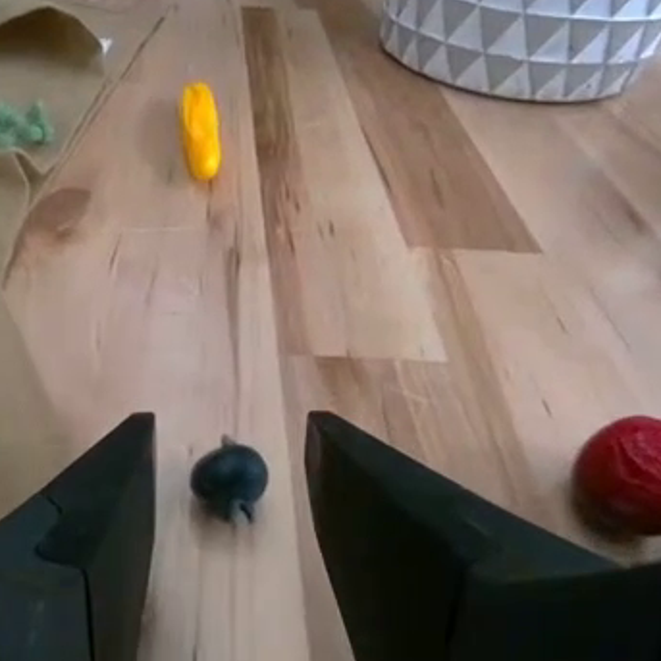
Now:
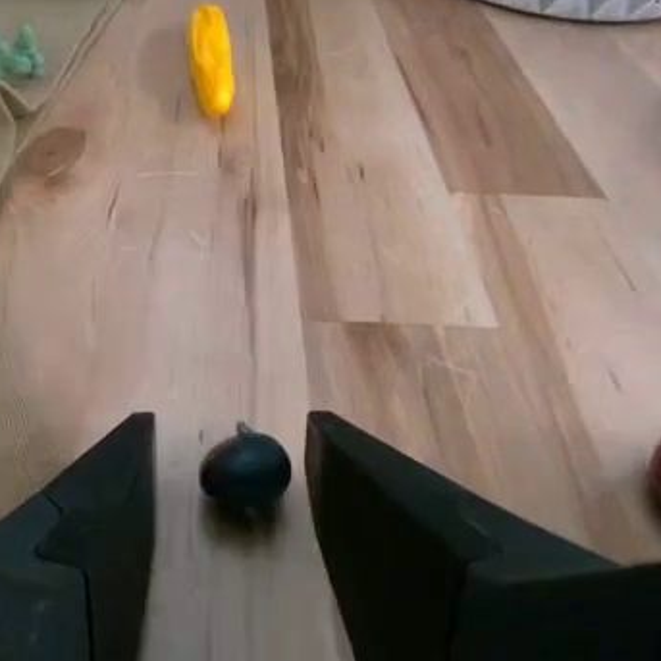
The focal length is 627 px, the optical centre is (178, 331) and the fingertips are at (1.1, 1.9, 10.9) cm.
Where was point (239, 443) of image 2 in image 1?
[225, 453]
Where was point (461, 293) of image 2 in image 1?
[416, 333]
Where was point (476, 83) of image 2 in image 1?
[433, 154]
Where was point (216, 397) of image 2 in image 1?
[204, 417]
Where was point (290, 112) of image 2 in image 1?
[269, 177]
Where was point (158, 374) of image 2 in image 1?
[153, 398]
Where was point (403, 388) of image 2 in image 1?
[365, 410]
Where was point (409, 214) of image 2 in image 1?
[372, 266]
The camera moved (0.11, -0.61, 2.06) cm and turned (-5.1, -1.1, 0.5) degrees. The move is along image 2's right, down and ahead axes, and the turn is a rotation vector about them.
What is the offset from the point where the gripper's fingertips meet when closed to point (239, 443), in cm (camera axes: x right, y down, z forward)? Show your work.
Match in image 1: (225, 453)
Lens distortion: small
Without the rotation = (225, 453) rotated by (5.1, 1.1, -0.5) degrees = (237, 396)
Shift in y = 396 - 443 = -47 px
Pixels from centre = 396 - 331 = 65 px
Depth = (focal length * move down - pixels from centre * move ahead) / shift = (627 * (-0.61) - 65 * 2.06) / (-47) = (-382.47 - 133.9) / (-47) = -516.37 / (-47) = 11.0 cm
Right of the camera = (x - centre x) * depth / focal length = (239 - 178) * 11.0 / 627 = 1.1 cm
Down from the camera = (y - centre y) * depth / focal length = (443 - 331) * 11.0 / 627 = 2.0 cm
Offset = (right, down, depth) - fingertips = (1.1, 2.0, 11.0) - (1.1, 1.9, 10.9) = (0.0, 0.1, 0.1) cm
Between the fingers? yes
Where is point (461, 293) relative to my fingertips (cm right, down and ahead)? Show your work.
Match in image 1: (416, 333)
Lens distortion: small
Without the rotation = (416, 333) rotated by (5.1, 1.1, -0.5) degrees = (431, 275)
Shift in x = 431 - 461 = -30 px
Pixels from centre = 431 - 178 = 253 px
Depth = (focal length * move right - pixels from centre * move ahead) / shift = (627 * 0.11 - 253 * 2.06) / (-30) = (68.97 - 521.18) / (-30) = -452.21 / (-30) = 15.1 cm
Right of the camera = (x - centre x) * depth / focal length = (461 - 178) * 15.1 / 627 = 6.8 cm
Down from the camera = (y - centre y) * depth / focal length = (293 - 331) * 15.1 / 627 = -0.9 cm
Offset = (right, down, depth) - fingertips = (6.8, -0.9, 15.1) - (1.1, 1.9, 10.9) = (5.7, -2.8, 4.2) cm
Between the fingers? no
